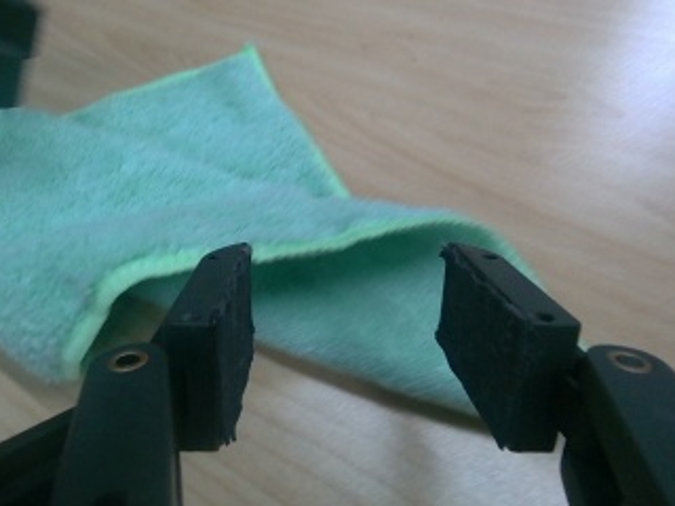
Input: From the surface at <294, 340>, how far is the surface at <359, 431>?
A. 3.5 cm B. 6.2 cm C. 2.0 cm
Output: A
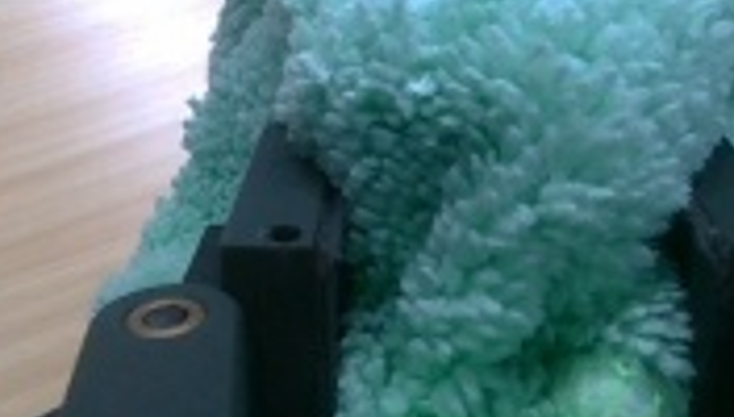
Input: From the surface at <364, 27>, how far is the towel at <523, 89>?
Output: 1.7 cm.
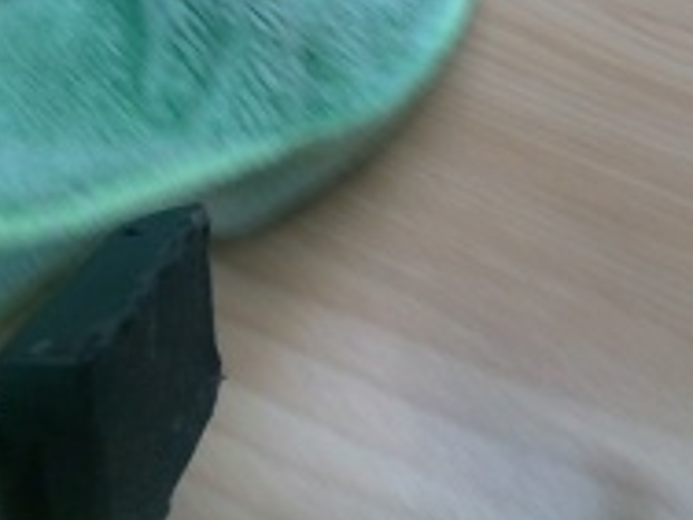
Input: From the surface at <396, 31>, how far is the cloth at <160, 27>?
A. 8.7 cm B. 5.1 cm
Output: B
